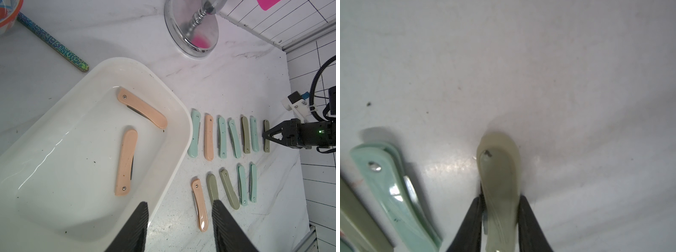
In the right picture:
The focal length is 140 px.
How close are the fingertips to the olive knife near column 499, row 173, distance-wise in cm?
roughly 3.3 cm
